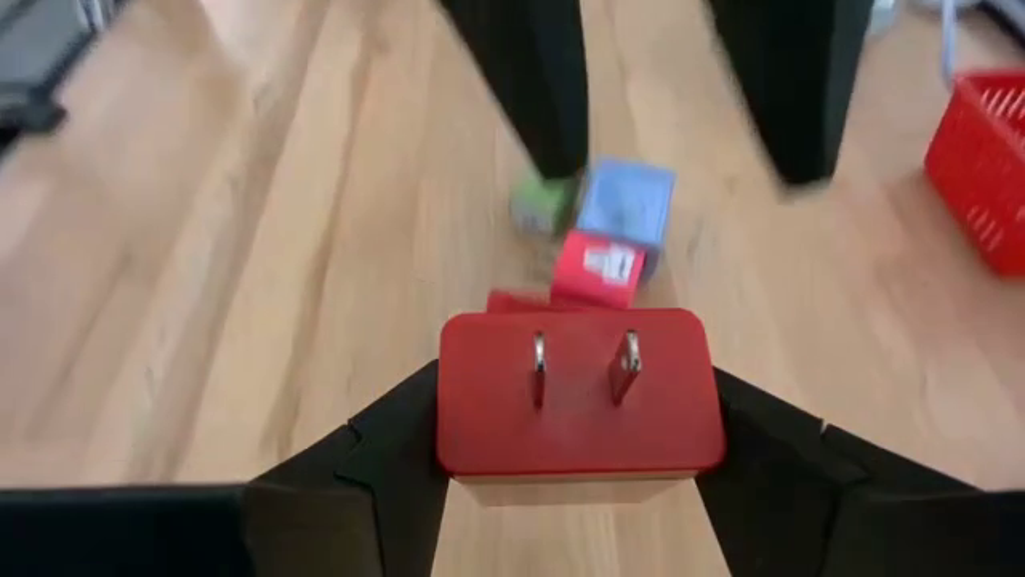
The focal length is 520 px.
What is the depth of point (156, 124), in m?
0.348
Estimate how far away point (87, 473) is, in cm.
22.0
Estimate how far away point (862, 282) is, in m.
0.266
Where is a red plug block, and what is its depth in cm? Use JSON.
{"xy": [578, 398], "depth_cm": 7.7}
